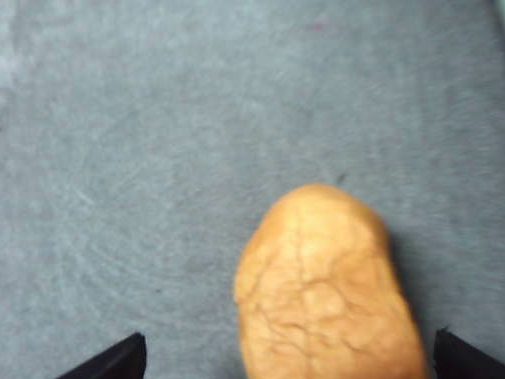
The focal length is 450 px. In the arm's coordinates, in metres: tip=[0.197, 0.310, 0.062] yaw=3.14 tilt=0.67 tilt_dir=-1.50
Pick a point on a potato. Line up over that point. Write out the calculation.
Potato: at (332, 344)
Spot straight below the gripper: (293, 347)
Gap right in the image ≈ 0.010 m
Gap up in the image ≈ 0.001 m
Image right, in the arm's axes = (cos(yaw), sin(yaw)) = (cos(3.14), sin(3.14)) = (-1.000, 0.002)
Image up, in the arm's axes = (-sin(yaw), cos(yaw)) = (-0.002, -1.000)
Move = gap right × image right + gap up × image up = 0.010 × (-1.000, 0.002) + 0.001 × (-0.002, -1.000) = (-0.010, -0.001) m
Target = tip + move = (0.197, 0.310) + (-0.010, -0.001) = (0.187, 0.309) m
Length of the move = √((-0.010)² + (-0.001)²) = 0.010 m
Lined up before moving (within 0.02 m)? 0.010 < 0.02, so yes
